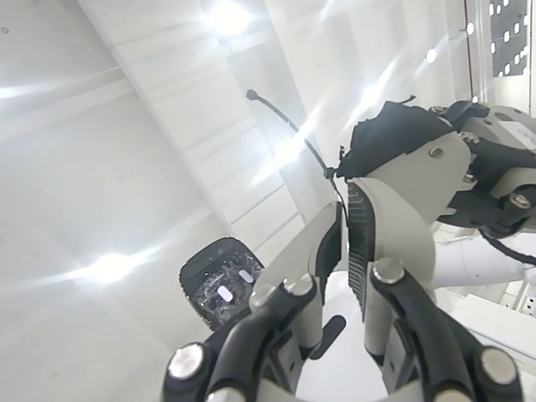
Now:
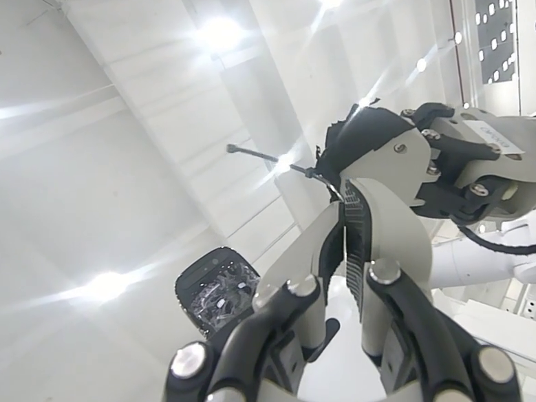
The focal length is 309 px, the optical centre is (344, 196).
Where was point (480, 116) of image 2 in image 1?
[515, 117]
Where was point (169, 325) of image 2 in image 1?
[173, 310]
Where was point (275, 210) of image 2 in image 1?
[279, 198]
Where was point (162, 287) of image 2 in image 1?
[166, 272]
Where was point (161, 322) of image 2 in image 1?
[164, 305]
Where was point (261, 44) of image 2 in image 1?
[269, 29]
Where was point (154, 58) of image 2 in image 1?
[161, 40]
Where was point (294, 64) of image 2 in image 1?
[303, 51]
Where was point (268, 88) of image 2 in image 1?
[275, 75]
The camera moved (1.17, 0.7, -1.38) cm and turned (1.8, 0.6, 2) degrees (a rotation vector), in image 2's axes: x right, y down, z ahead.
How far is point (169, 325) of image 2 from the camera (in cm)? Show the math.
Match in image 1: (173, 310)
Lens distortion: small
With the camera's turn undone = (173, 310) rotated by (-1.8, -0.6, -2) degrees = (171, 328)
Disparity in y = 328 - 325 = 3 px, too small to triangulate
Depth by eye ~ 280.4 cm
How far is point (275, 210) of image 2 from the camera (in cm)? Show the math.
Match in image 1: (279, 198)
Lens distortion: small
With the camera's turn undone = (279, 198) rotated by (-1.8, -0.6, -2) degrees = (276, 210)
Disparity in x = 276 - 275 = 1 px, too small to triangulate
Depth by eye ~ 337.5 cm
